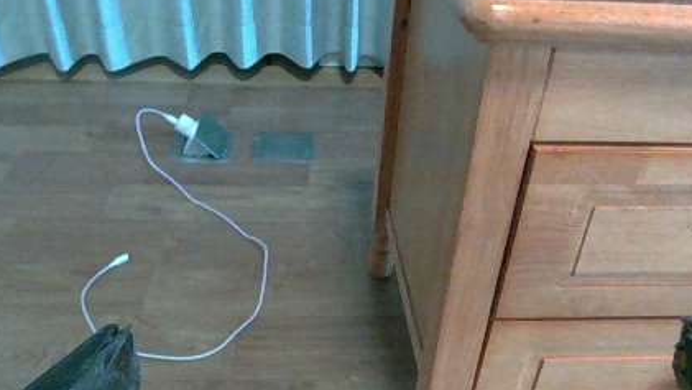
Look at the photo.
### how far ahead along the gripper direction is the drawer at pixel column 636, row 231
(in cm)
31.9

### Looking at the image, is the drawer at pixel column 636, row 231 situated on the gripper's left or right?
right

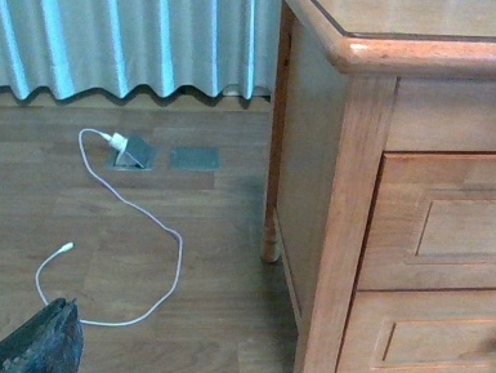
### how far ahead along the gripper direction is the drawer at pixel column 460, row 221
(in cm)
31.8

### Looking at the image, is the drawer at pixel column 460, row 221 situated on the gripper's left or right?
right

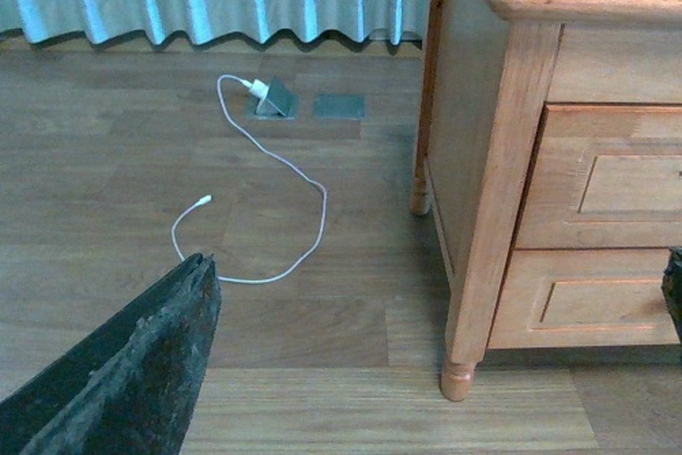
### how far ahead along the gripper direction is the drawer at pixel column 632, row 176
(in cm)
31.9

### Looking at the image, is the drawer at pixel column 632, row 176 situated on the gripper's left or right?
right

